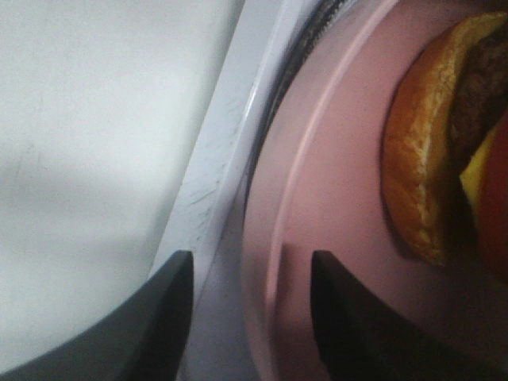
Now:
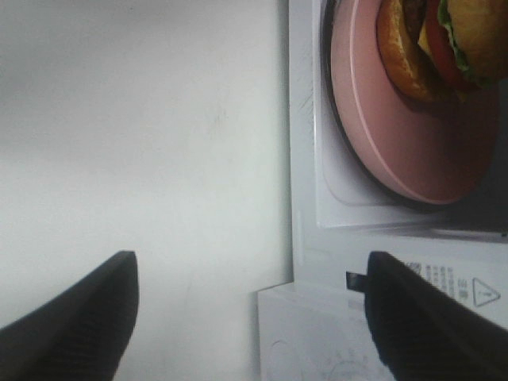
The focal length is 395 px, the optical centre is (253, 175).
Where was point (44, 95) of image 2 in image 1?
out of view
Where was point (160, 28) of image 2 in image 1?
out of view
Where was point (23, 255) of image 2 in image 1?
out of view
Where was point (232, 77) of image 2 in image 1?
[89, 90]
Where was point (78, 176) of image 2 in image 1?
out of view
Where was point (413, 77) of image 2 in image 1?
[424, 222]
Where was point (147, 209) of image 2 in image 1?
out of view
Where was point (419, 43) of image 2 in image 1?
[462, 177]
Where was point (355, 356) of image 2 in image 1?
out of view
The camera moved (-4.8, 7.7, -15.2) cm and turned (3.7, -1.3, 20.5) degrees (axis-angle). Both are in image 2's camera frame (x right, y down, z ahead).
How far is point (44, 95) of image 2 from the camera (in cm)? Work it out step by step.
Match in image 1: out of view, so can't triangulate
Estimated depth ≈ 23.3 cm
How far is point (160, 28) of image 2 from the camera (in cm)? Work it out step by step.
Match in image 1: out of view, so can't triangulate
Estimated depth ≈ 27.6 cm
